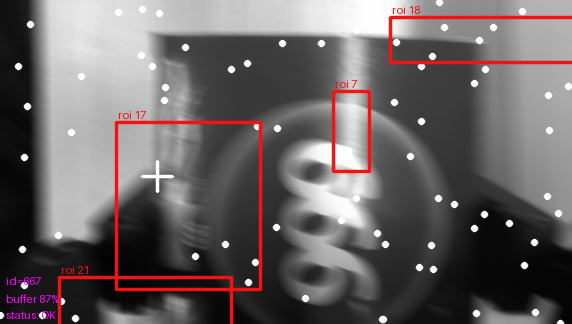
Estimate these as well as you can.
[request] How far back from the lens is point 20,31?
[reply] About 0.217 m.
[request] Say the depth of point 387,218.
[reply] Approximately 0.064 m.
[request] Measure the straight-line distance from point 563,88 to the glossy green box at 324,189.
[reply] Roughly 0.119 m.
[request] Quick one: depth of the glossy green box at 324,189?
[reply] About 0.063 m.
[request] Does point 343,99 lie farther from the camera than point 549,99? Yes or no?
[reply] no
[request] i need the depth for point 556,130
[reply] Approximately 0.119 m.
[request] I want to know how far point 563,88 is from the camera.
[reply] 0.115 m or so.
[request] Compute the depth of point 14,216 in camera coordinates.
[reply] It's 0.230 m away.
